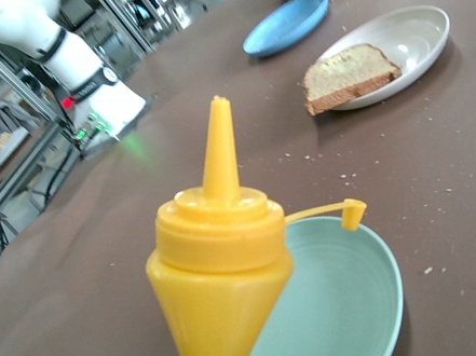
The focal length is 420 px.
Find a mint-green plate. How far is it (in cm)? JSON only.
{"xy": [332, 325], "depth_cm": 32.7}
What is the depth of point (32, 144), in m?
1.83
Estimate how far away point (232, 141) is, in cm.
11.9
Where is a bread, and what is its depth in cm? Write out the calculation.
Location: (359, 69)
Endpoints: (306, 92), (386, 58)
Span in pixels = sqrt((386 - 306)^2 + (92 - 58)^2) = 87 px
Physical span ≈ 10.5 cm
Distance from the camera = focal length * physical span / span in pixels = 420 * 10.5 / 87 = 50.7 cm
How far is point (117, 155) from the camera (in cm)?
96.5
